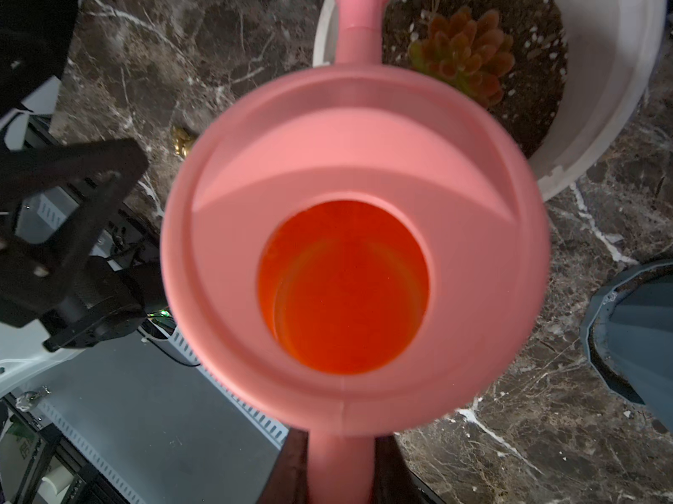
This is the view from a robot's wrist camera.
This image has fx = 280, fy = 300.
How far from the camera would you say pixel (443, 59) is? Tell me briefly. Somewhere near 178 mm.
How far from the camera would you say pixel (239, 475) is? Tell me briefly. Somewhere near 461 mm.
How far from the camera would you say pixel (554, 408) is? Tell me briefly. Somewhere near 307 mm.
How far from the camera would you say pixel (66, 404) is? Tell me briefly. Somewhere near 561 mm.
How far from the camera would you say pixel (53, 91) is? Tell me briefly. Somewhere near 420 mm.
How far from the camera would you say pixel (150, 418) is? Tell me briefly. Somewhere near 496 mm.
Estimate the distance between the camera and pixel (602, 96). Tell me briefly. The depth is 150 mm.
